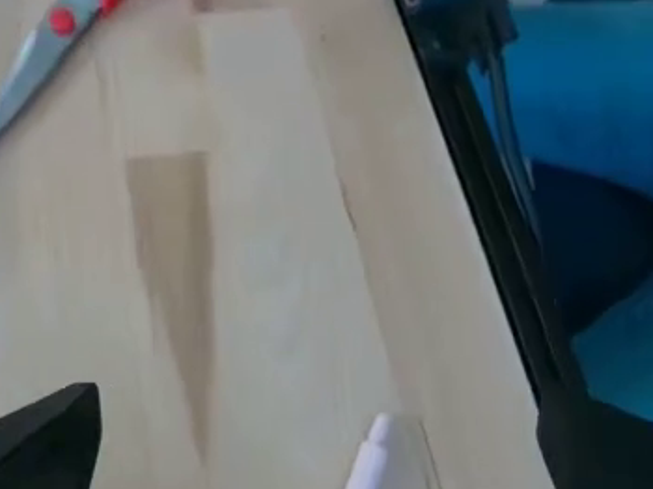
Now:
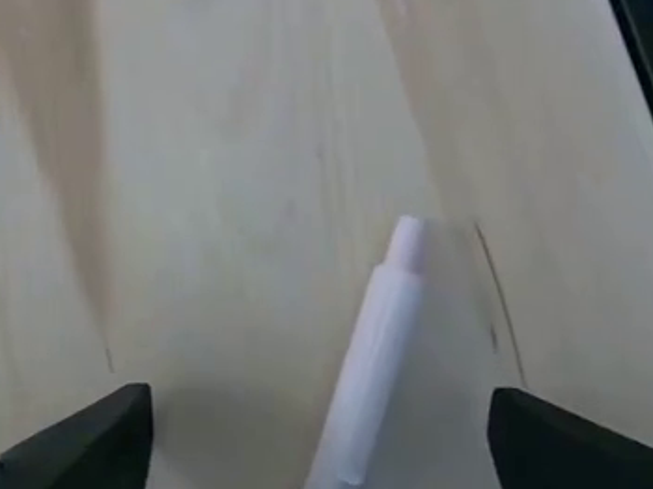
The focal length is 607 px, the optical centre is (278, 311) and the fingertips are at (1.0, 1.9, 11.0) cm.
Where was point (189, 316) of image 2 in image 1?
[253, 469]
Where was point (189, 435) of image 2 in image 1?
out of view
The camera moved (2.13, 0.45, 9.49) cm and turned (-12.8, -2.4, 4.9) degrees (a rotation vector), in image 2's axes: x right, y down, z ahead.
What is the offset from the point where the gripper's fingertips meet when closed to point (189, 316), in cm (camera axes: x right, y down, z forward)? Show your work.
Same point in image 1: (253, 469)
Lens distortion: small
Corrected for the turn = (253, 469) rotated by (12.8, 2.4, -4.9) degrees = (286, 330)
Disparity in x = 286 - 189 = 97 px
Pixels from centre = 286 - 278 = 8 px
Depth = (focal length × move right - pixels from centre × move ahead) / disparity = (607 × 2.13 - 8 × 9.49) / 97 = (1292.91 - 75.92) / 97 = 1216.99 / 97 = 12.5 cm
Right of the camera = (x - centre x) × depth / focal length = (189 - 278) × 12.5 / 607 = -1.8 cm
Down from the camera = (y - centre y) × depth / focal length = (316 - 311) × 12.5 / 607 = 0.1 cm
Offset = (right, down, depth) - fingertips = (-1.8, 0.1, 12.5) - (1.0, 1.9, 11.0) = (-2.8, -1.8, 1.5) cm
Between the fingers? no
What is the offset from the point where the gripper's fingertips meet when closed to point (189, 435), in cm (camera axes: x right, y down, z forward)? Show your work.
Same point in image 1: out of view, so can't triangulate
Estimated depth ≈ 12.2 cm
Right of the camera = (x - centre x) × depth / focal length = (189 - 278) × 12.2 / 607 = -1.8 cm
Down from the camera = (y - centre y) × depth / focal length = (435 - 311) × 12.2 / 607 = 2.5 cm
Offset = (right, down, depth) - fingertips = (-1.8, 2.5, 12.2) - (1.0, 1.9, 11.0) = (-2.8, 0.6, 1.2) cm
Between the fingers? maybe
